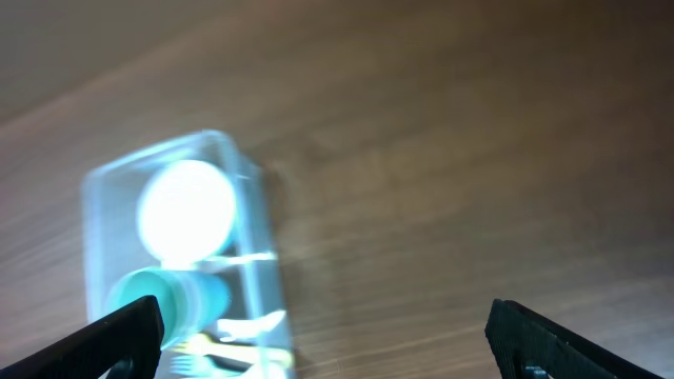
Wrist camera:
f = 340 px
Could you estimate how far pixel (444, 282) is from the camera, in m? 0.37
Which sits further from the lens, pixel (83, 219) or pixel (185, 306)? pixel (83, 219)
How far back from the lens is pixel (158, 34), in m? 0.54
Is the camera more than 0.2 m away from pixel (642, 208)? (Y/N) Y
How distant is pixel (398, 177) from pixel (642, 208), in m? 0.24
